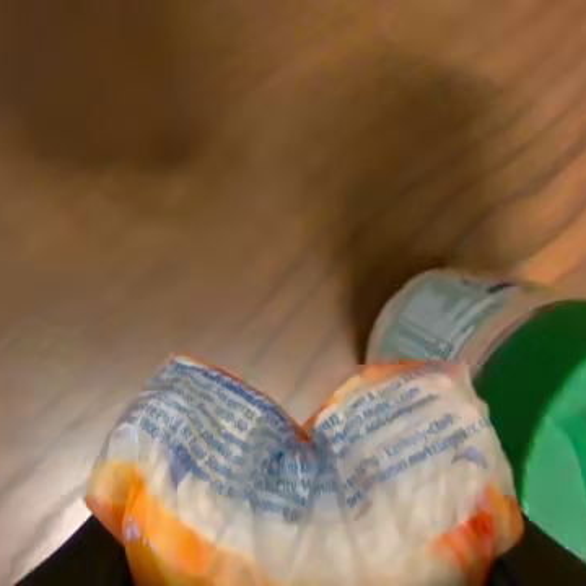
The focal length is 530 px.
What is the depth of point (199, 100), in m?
0.16
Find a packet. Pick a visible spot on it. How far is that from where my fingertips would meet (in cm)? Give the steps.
Where the fingertips would meet: pixel (288, 484), depth ≈ 9.5 cm
Packet: pixel (241, 497), depth ≈ 6.3 cm
Ahead = object depth − fingertip depth = 6.3 − 9.5 = -3.2 cm
Right of the fingertips ≈ -0.5 cm
Down from the fingertips ≈ -1.0 cm
Distance = √(ahead² + right² + down²) = √((-3.2)² + (-0.5)² + (-1.0)²) = 3.4 cm
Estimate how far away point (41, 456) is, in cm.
17.0
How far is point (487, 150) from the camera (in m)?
0.19
